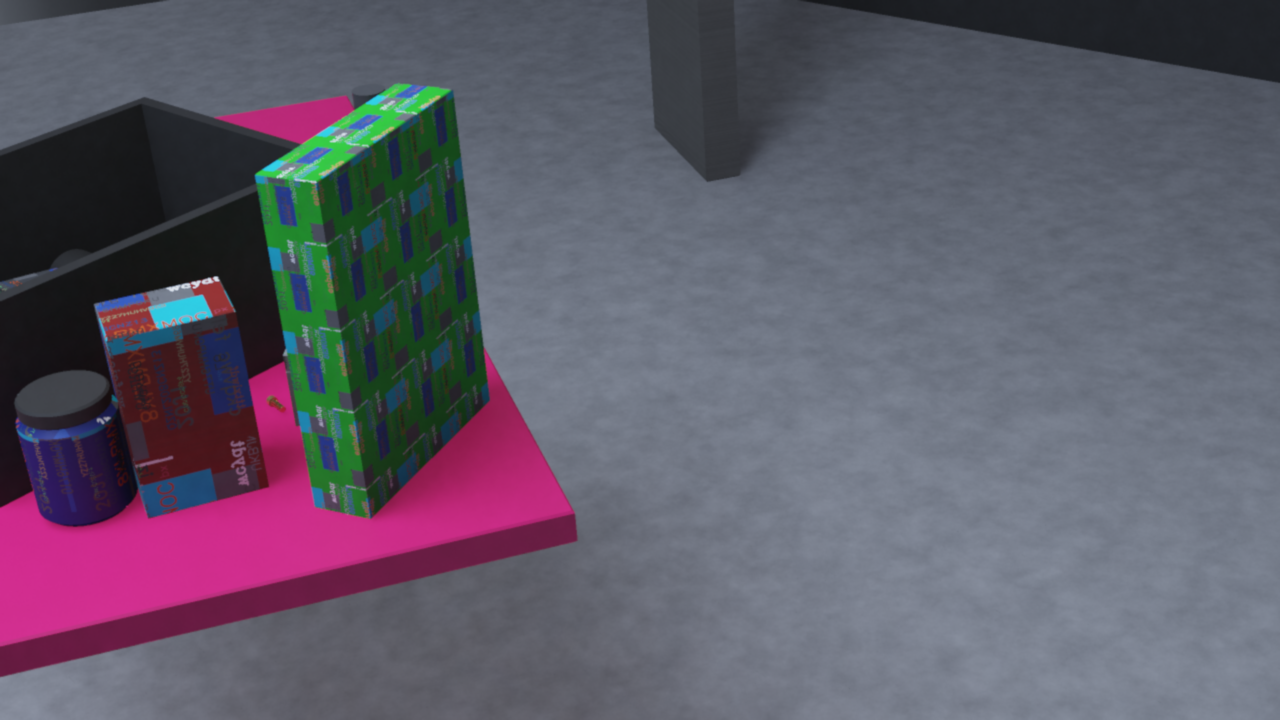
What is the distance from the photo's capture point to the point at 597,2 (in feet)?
18.222

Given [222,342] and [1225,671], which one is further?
[1225,671]

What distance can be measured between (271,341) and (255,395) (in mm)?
61

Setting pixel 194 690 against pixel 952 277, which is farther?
pixel 952 277

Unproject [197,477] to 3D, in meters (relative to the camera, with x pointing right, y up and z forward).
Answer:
(-0.354, -0.094, 1.418)

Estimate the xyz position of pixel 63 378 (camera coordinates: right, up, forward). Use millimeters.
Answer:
(-460, -15, 1412)

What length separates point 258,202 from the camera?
61.68 inches

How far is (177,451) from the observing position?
140.1 cm

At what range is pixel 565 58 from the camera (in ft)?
16.730

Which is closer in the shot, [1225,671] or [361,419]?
[361,419]

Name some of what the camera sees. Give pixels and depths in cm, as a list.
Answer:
- box [183,395]: 138.3 cm

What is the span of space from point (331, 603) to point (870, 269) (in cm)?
147.7

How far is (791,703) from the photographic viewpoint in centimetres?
253.9

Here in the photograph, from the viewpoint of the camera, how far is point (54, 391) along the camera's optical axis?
1.394 m

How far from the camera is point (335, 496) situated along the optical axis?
4.592ft

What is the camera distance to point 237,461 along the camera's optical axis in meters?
1.426

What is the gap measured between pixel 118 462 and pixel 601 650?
136.3cm

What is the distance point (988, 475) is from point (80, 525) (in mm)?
1928
